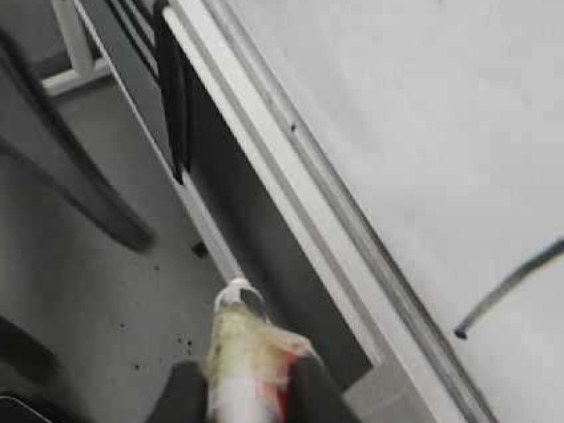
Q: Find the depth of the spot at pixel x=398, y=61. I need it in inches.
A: 8.7 in.
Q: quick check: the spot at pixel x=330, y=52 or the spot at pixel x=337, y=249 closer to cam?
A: That would be the spot at pixel x=330, y=52.
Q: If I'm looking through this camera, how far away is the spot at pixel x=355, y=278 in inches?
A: It's roughly 13.4 in from the lens.
